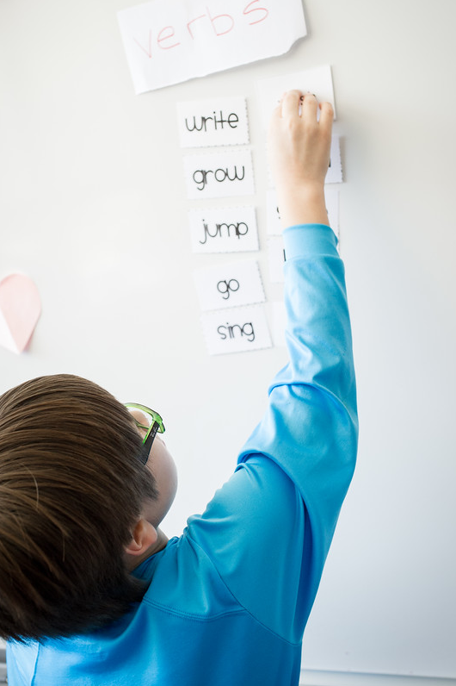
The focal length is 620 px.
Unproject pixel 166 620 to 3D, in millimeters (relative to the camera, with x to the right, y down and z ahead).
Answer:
(-52, 232, 525)

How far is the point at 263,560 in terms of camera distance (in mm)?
543

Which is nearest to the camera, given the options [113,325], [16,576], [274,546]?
[16,576]

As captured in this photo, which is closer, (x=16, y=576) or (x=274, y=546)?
(x=16, y=576)

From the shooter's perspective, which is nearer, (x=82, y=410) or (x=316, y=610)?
(x=82, y=410)

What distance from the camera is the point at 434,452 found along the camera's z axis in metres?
0.74

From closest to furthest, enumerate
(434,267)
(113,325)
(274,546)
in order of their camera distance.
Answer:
(274,546), (434,267), (113,325)

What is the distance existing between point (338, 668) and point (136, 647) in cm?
45

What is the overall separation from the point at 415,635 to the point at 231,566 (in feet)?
1.36

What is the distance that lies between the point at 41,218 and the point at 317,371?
458 millimetres

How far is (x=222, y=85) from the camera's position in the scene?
0.70 m

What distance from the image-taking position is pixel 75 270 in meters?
0.83

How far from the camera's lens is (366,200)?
0.68 m

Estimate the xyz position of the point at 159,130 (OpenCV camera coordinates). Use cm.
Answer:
(-8, -25, 73)

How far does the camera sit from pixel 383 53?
0.63 metres

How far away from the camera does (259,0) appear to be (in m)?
0.65

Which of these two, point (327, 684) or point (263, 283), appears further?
point (327, 684)

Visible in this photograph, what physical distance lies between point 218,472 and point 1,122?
54cm

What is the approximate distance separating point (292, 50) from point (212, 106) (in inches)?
4.2

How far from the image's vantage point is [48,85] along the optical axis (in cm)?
76

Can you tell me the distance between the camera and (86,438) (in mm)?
512

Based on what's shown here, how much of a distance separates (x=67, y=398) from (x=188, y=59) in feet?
1.35

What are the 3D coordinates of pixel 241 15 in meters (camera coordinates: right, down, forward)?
(0.01, -0.35, 0.66)
